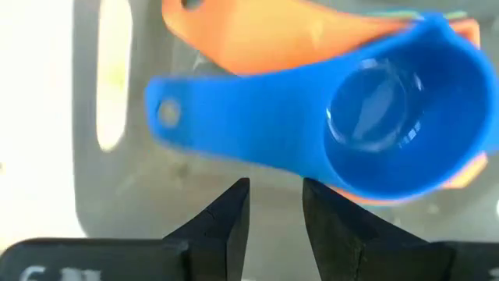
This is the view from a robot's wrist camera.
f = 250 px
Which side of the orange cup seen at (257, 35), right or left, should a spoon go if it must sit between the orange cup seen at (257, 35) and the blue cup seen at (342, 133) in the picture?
right
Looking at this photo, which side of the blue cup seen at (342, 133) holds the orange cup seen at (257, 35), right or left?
left
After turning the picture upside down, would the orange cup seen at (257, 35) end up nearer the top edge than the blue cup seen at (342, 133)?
no
